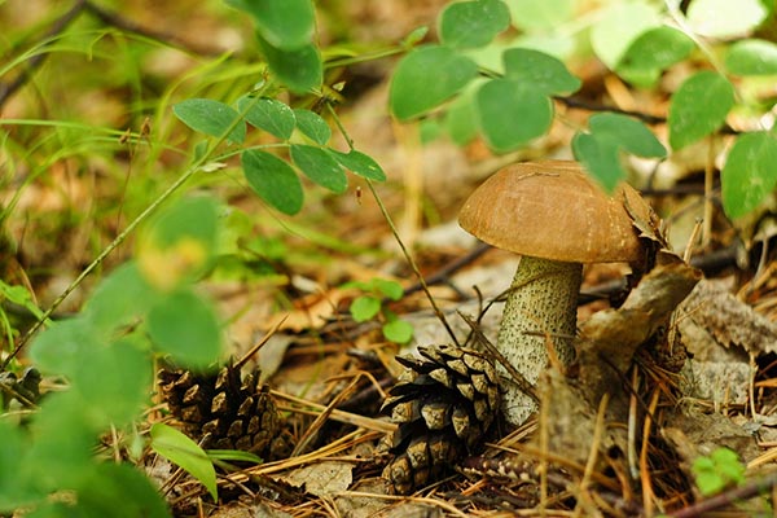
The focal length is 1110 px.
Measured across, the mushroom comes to 2 in.
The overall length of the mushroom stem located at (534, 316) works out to 2 in.
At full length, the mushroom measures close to 3 in.
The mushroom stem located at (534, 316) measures 1 in across.
